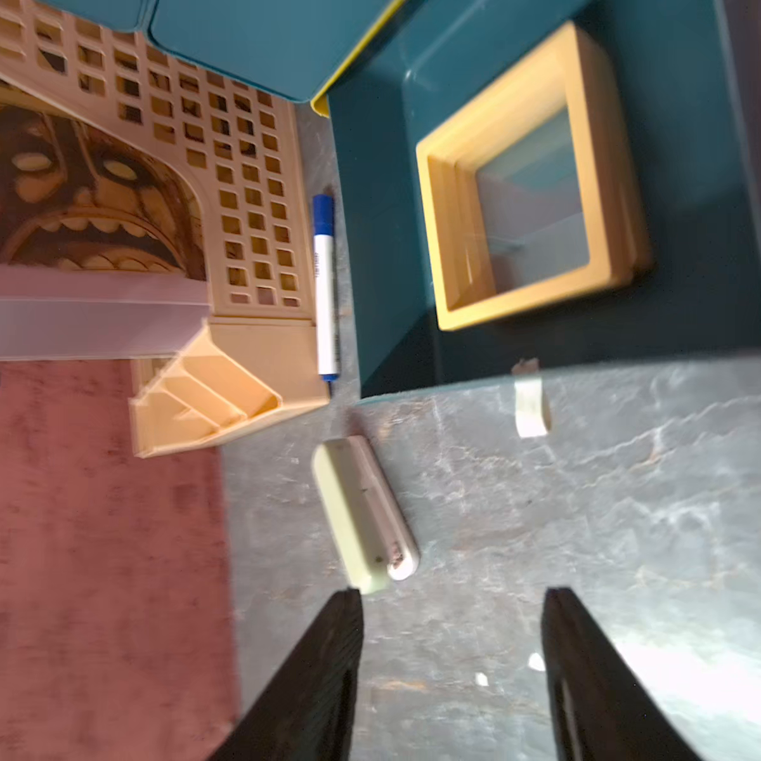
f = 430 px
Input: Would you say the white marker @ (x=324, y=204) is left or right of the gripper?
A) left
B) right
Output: A
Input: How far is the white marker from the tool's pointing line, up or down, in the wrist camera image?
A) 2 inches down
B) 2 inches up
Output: B
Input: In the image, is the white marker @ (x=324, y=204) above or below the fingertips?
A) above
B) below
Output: A
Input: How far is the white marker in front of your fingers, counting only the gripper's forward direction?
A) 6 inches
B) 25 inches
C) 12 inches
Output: C
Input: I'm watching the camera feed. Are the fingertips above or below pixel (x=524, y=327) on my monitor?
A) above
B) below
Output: B
